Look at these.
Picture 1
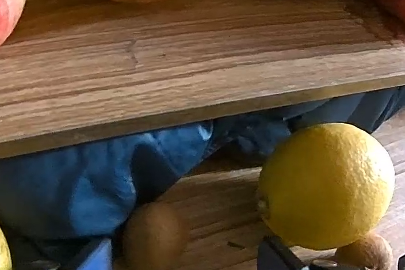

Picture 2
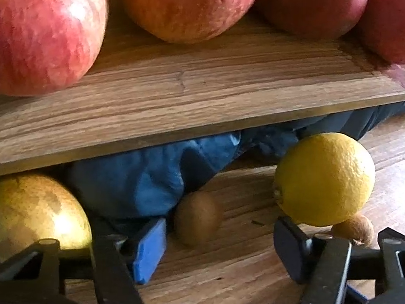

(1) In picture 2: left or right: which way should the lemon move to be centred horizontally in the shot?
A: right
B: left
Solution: B
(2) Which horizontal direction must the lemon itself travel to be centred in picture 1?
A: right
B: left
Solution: B
